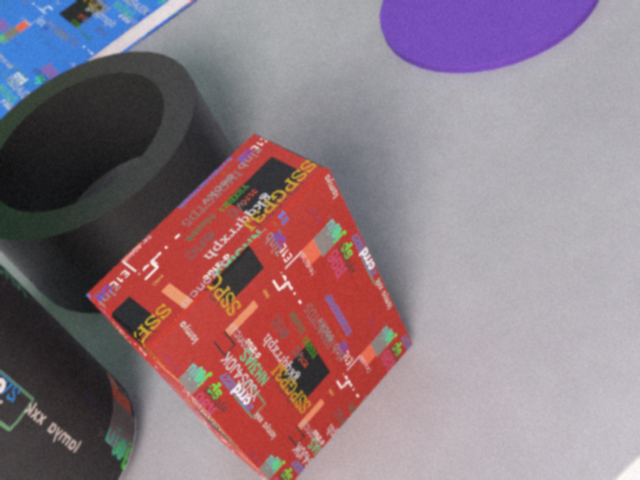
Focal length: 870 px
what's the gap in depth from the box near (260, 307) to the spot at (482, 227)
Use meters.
0.081 meters.
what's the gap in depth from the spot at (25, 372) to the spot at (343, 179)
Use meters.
0.100 meters.
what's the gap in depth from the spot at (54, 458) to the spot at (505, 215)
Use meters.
0.046 meters.
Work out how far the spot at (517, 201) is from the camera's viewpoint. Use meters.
0.312 meters.
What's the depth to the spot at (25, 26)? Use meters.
0.500 meters.
